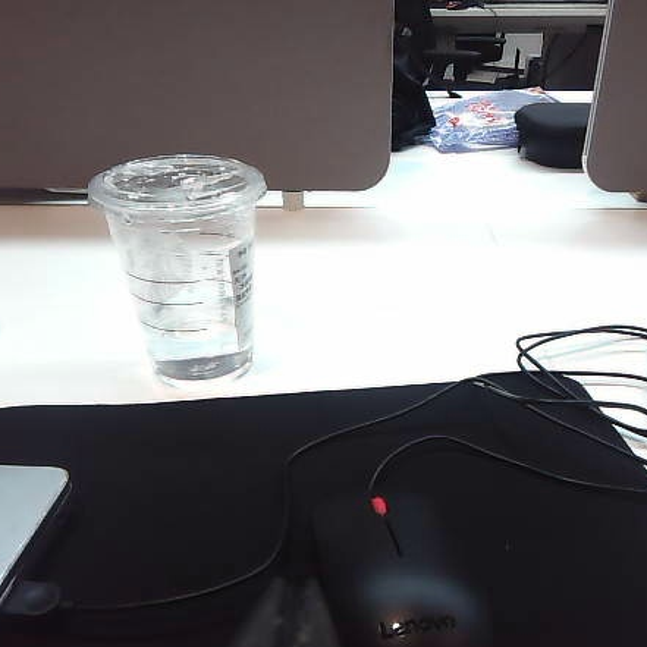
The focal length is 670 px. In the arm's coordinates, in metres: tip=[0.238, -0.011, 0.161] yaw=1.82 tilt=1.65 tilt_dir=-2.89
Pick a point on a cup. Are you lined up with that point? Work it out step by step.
Cup: pixel (181, 209)
Going straight down, the gripper lands: below the image
Offset right in the image ≈ -0.088 m
Offset up in the image ≈ 0.273 m
Image right, in the arm's axes = (cos(yaw), sin(yaw)) = (cos(1.82), sin(1.82)) = (-0.247, 0.969)
Image up, in the arm's axes = (-sin(yaw), cos(yaw)) = (-0.969, -0.247)
Move = offset right · image right + offset up · image up = -0.088 · (-0.247, 0.969) + 0.273 · (-0.969, -0.247) = (-0.243, -0.153) m
New position = tip + move = (0.238, -0.011) + (-0.243, -0.153) = (-0.005, -0.164) m
Distance to move = √((-0.243)² + (-0.153)²) = 0.287 m
Lined up (within 0.02 m)? 0.287 ≥ 0.02, so no
